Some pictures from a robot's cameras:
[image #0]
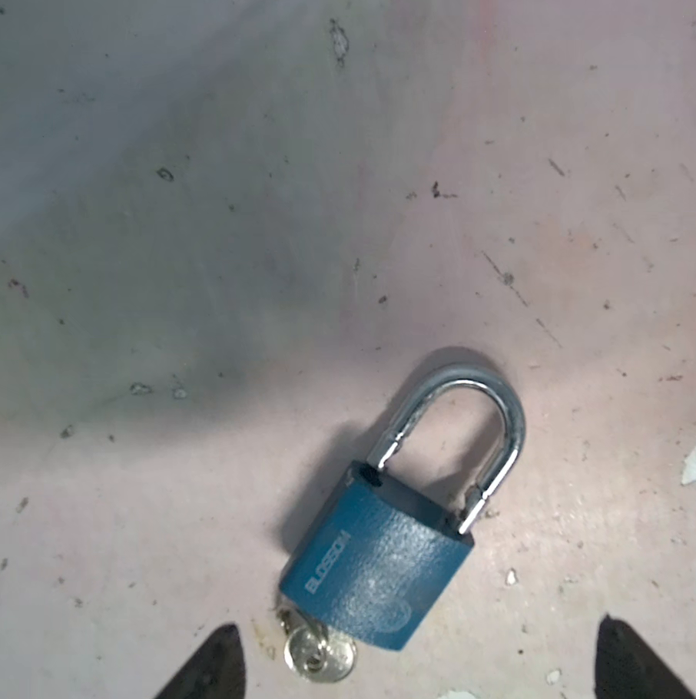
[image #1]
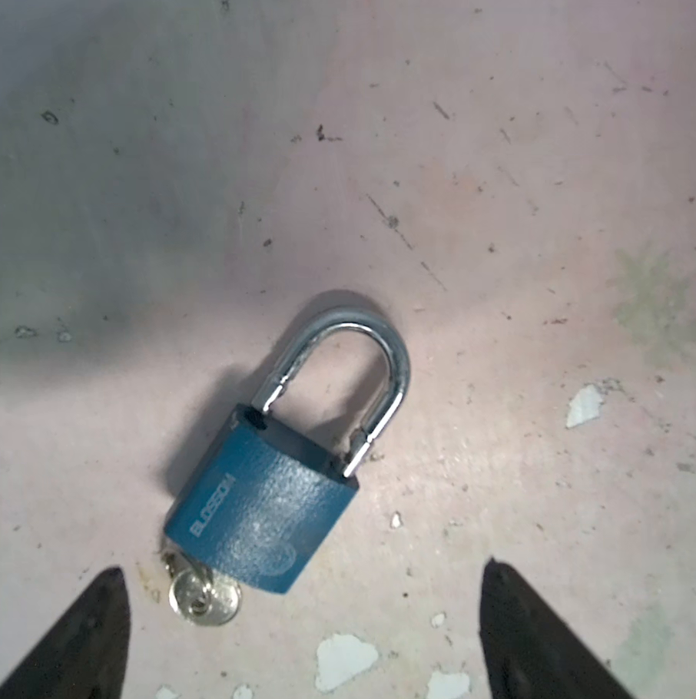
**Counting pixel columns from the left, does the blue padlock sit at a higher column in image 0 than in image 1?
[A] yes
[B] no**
A

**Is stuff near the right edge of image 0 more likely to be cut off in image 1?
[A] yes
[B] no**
B

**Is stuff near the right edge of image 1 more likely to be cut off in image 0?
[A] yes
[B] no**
A

